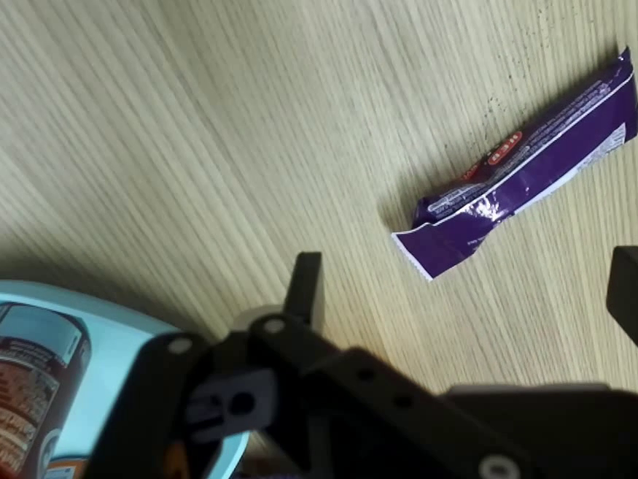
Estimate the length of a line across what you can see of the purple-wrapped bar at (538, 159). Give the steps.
Actual size ≈ 13.9 cm
Endpoints: (407, 255), (635, 89)
Size in the image = √((635 - 407)² + (255 - 89)²) = 282 px
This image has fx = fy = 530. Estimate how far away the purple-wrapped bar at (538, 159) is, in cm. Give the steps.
Distance from the camera = focal length × actual size / size in the image = 530 × 13.9 / 282 = 26.1 cm
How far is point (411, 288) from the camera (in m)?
0.311
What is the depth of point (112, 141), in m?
0.241
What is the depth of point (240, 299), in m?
0.291
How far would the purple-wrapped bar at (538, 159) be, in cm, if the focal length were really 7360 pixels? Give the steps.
Distance from the camera = focal length × actual size / size in the image = 7360 × 13.9 / 282 = 362.8 cm
